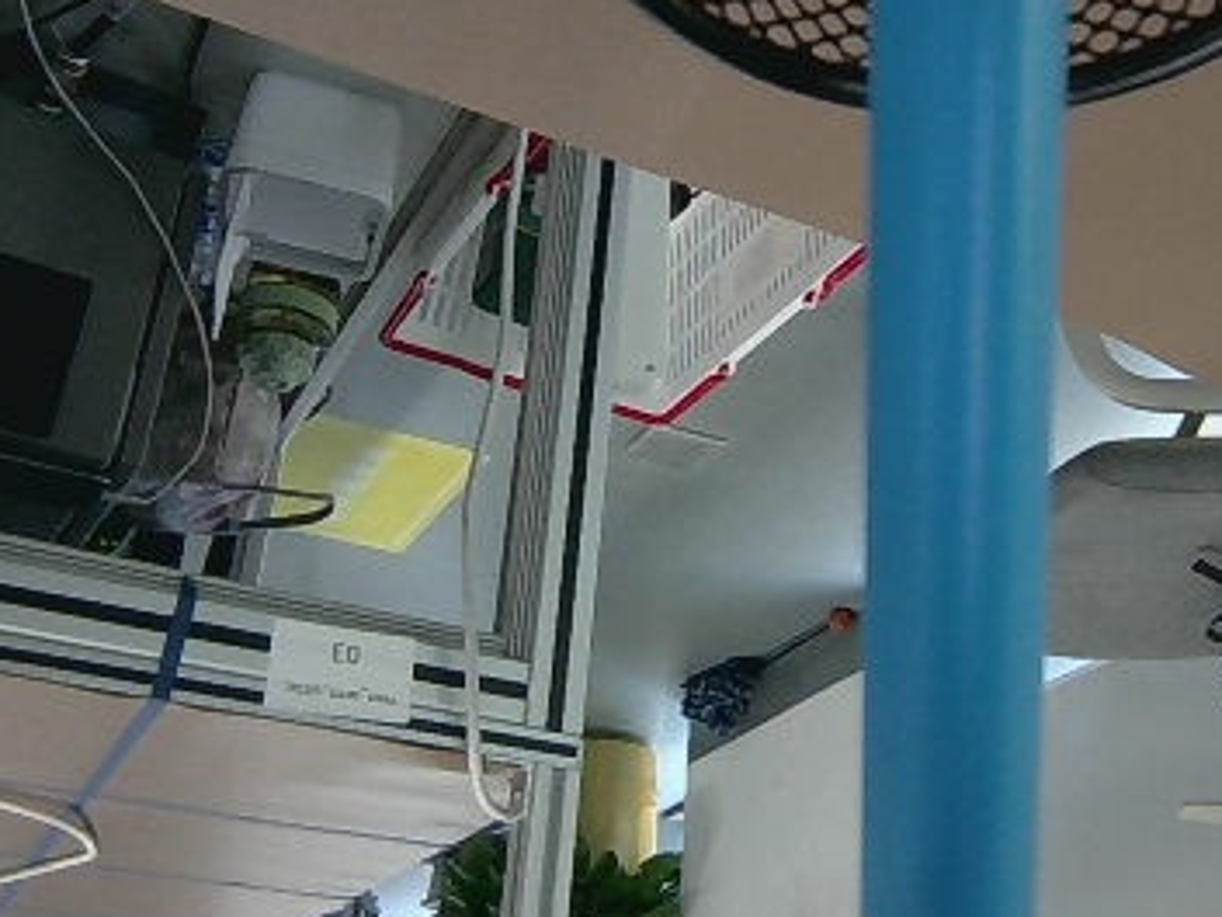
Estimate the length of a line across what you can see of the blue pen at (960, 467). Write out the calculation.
True size ≈ 1.1 cm
Opposite edges: (874, 464), (1047, 471)
Size in the image = √((1047 − 874)² + (471 − 464)²) = 173 px
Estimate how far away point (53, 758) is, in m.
0.973
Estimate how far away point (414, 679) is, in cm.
94.7
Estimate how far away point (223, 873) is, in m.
1.247
